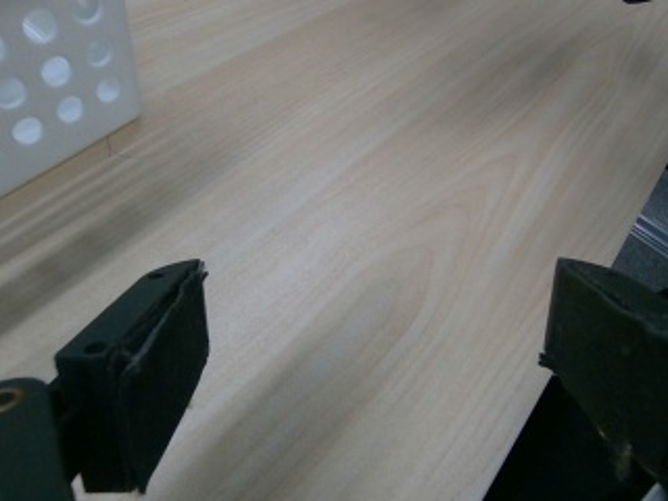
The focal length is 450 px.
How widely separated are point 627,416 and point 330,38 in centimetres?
22.2

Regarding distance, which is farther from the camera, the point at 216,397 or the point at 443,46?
the point at 443,46

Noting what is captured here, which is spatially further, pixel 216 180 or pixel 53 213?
pixel 216 180

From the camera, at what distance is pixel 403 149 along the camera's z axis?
0.669 feet

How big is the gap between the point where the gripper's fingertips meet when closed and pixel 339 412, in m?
0.050

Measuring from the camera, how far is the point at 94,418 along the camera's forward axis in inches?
2.48

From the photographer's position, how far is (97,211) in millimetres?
159

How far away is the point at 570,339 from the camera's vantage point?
84 millimetres

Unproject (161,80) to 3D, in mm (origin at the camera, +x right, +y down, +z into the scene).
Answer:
(-75, -74, 198)

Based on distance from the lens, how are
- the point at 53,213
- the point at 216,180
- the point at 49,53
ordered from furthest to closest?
the point at 216,180 > the point at 53,213 > the point at 49,53

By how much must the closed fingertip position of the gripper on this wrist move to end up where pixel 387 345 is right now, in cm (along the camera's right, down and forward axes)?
(0.6, 2.5, 4.0)

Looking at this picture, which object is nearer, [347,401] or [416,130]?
[347,401]

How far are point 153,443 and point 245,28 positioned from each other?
0.212m

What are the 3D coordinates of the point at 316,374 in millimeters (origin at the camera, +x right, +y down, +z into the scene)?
(-6, 39, 143)

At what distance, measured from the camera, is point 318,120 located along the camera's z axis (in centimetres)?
20.4

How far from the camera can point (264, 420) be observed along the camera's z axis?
0.133 m

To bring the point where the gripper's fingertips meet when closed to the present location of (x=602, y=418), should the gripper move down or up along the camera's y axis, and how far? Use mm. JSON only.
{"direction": "down", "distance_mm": 21}

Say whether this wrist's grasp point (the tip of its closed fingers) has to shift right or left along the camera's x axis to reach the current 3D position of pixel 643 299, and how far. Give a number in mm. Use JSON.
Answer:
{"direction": "right", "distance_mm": 39}

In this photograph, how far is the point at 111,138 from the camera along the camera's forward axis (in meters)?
0.176

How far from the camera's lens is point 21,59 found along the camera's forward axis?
0.419 feet

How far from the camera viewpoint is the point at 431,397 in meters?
0.146

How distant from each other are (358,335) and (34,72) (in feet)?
0.416

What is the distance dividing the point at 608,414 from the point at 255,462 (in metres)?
0.092

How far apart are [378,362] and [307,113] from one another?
11.6 centimetres

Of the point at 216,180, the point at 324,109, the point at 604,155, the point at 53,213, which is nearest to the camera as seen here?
the point at 53,213

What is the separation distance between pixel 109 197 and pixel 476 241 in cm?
14.1

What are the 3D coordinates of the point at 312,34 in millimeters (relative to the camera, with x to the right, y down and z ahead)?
(-11, -112, 236)
